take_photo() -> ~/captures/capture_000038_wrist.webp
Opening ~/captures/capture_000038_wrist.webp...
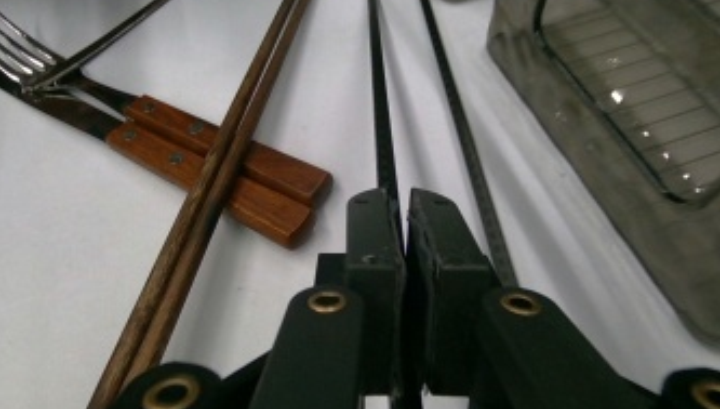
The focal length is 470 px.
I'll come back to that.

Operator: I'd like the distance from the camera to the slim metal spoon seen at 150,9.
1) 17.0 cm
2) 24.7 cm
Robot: 2)
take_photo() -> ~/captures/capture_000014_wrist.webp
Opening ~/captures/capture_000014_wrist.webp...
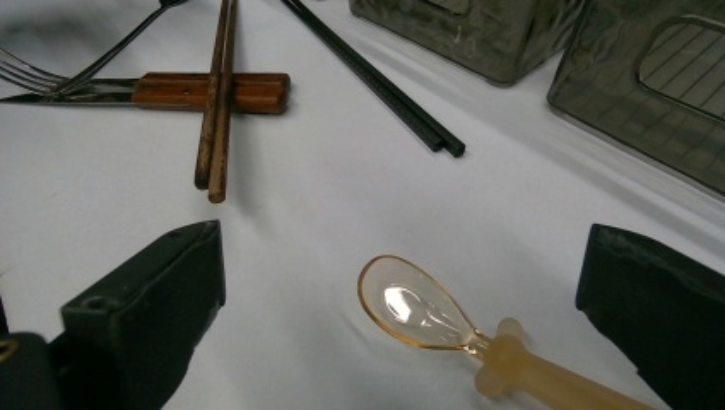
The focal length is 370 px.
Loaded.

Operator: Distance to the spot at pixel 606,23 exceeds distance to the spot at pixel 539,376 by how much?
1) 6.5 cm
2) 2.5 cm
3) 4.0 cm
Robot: 3)
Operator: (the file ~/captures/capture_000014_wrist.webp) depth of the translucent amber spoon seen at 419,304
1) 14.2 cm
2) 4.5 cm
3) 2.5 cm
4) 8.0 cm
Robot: 1)
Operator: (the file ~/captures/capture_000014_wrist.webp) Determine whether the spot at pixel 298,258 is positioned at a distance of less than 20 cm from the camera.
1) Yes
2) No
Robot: 1)
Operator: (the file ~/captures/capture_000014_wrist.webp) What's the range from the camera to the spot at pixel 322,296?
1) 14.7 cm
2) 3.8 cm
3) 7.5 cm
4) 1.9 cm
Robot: 1)
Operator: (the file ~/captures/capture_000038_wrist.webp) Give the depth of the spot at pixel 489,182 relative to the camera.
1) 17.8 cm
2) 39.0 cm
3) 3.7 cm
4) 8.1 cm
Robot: 1)
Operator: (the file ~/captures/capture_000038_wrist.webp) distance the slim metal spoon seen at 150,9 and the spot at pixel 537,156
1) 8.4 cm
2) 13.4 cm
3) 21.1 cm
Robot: 3)
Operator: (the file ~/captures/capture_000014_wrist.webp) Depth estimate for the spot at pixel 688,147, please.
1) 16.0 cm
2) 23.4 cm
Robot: 1)
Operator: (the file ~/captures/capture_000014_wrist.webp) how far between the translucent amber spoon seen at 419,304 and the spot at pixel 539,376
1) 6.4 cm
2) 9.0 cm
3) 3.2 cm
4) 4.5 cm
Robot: 4)
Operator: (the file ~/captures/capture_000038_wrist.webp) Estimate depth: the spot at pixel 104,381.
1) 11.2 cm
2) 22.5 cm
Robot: 1)
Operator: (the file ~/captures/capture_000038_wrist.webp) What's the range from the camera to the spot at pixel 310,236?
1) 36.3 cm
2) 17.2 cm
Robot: 2)
